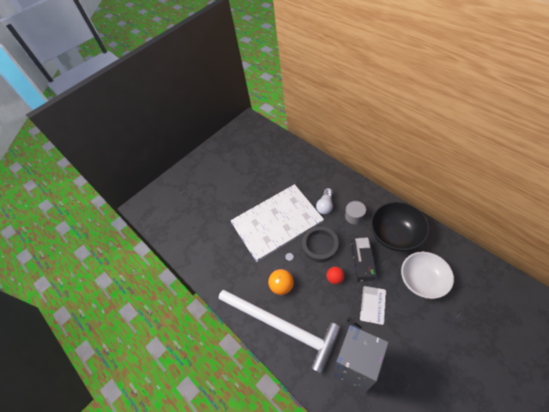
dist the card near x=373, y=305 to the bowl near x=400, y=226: 237 mm
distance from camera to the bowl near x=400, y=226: 952 mm
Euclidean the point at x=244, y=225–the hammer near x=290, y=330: 325 mm
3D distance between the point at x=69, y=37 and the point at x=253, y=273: 2041 mm
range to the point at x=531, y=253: 1058 mm
